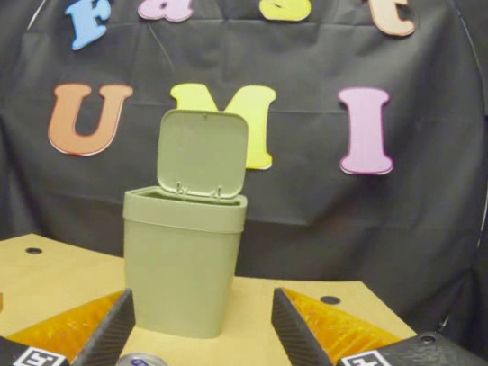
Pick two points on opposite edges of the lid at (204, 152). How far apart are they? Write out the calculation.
Actual span ~ 18.9 cm
Edge pixels: (158, 149), (245, 156)
Span in pixels = sqrt((245 - 158)**2 + (156 - 149)**2) = 87 px
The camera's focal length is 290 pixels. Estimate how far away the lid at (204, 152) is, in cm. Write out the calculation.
Depth = focal length * actual span / span in pixels = 290 * 18.9 / 87 = 63.0 cm
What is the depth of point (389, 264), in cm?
73.0
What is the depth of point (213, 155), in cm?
61.8
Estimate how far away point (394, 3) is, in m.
0.722
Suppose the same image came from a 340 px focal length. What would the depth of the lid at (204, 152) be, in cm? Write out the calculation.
Depth = focal length * actual span / span in pixels = 340 * 18.9 / 87 = 73.9 cm
